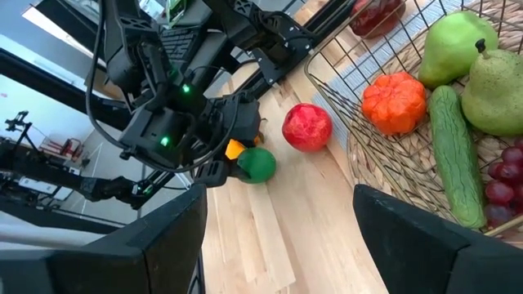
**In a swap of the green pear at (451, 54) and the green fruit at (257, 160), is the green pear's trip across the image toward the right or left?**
left

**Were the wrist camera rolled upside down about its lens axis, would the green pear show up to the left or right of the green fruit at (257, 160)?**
left

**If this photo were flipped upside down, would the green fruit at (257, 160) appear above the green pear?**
yes

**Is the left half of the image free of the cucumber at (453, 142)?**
yes

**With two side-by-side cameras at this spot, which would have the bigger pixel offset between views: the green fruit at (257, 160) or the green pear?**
the green pear

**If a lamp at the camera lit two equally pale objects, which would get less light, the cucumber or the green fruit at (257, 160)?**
the green fruit

